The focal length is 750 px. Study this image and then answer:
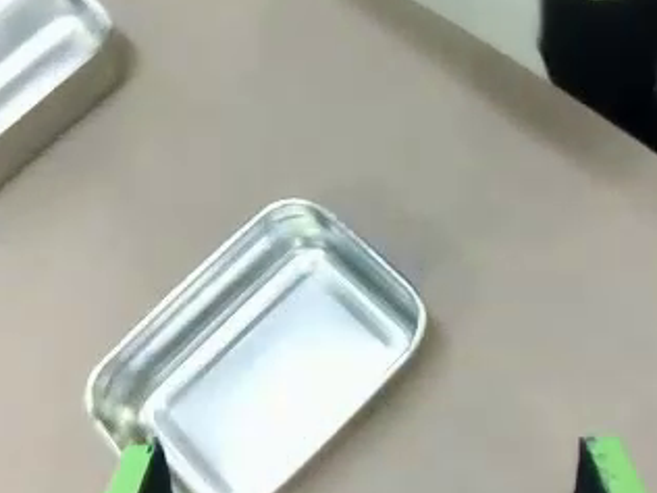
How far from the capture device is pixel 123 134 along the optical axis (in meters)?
0.562

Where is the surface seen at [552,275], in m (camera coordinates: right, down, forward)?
(0.138, 0.018, 0.452)

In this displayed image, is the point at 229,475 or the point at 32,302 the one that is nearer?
the point at 229,475

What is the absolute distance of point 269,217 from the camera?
0.451 metres

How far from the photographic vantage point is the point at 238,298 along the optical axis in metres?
0.483

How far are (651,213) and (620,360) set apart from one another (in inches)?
3.93

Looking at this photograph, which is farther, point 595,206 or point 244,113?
point 244,113

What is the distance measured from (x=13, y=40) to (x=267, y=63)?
24.4 centimetres

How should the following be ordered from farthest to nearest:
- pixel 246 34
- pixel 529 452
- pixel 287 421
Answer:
pixel 246 34, pixel 287 421, pixel 529 452

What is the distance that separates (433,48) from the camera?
0.535 metres

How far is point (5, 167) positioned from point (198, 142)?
16.2cm

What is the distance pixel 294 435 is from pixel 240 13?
0.339 meters

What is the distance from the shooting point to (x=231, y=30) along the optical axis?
581mm

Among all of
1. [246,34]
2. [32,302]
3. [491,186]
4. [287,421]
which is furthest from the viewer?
[246,34]

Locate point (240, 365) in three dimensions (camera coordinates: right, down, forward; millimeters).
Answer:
(-56, 75, 469)

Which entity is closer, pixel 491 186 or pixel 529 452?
pixel 529 452

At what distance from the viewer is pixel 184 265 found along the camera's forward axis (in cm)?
50.6

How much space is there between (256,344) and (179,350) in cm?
5.1

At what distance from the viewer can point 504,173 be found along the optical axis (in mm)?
485

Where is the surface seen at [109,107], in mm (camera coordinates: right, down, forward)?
(-175, -111, 578)

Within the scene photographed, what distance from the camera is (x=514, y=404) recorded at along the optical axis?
426 mm

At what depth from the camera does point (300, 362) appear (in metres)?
0.462

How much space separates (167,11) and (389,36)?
19.6 cm
